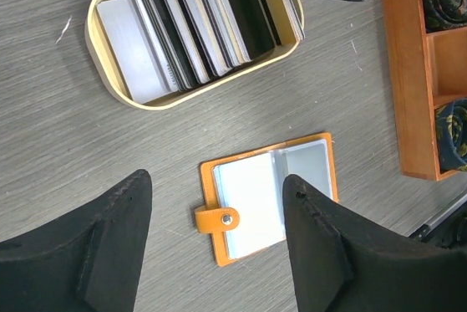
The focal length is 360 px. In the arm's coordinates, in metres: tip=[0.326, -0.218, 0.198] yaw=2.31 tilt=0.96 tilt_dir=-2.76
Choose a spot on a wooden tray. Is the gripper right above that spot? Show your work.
Wooden tray: pixel (421, 47)
Where the gripper would land: (124, 153)
Offset right in the picture ≈ 0.320 m
Offset up in the picture ≈ 0.115 m
Picture right, in the arm's axes = (cos(yaw), sin(yaw)) = (cos(2.31), sin(2.31)) = (-0.674, 0.739)
Picture up, in the arm's axes = (-sin(yaw), cos(yaw)) = (-0.739, -0.674)
Move = offset right × picture right + offset up × picture up = 0.320 × (-0.674, 0.739) + 0.115 × (-0.739, -0.674) = (-0.301, 0.159) m
Goal = tip + move = (0.326, -0.218) + (-0.301, 0.159) = (0.025, -0.059) m
Distance to move = √((-0.301)² + 0.159²) = 0.340 m
Lined up (within 0.02 m)? 0.340 ≥ 0.02, so no
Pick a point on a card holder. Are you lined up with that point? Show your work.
Card holder: pixel (217, 218)
Where the gripper would land: (124, 153)
Offset right in the picture ≈ 0.080 m
Offset up in the picture ≈ -0.061 m
Picture right, in the arm's axes = (cos(yaw), sin(yaw)) = (cos(2.31), sin(2.31)) = (-0.674, 0.739)
Picture up, in the arm's axes = (-sin(yaw), cos(yaw)) = (-0.739, -0.674)
Move = offset right × picture right + offset up × picture up = 0.080 × (-0.674, 0.739) + (-0.061) × (-0.739, -0.674) = (-0.009, 0.100) m
Goal = tip + move = (0.326, -0.218) + (-0.009, 0.100) = (0.317, -0.118) m
Distance to move = √((-0.009)² + 0.100²) = 0.100 m
Lined up (within 0.02 m)? 0.100 ≥ 0.02, so no
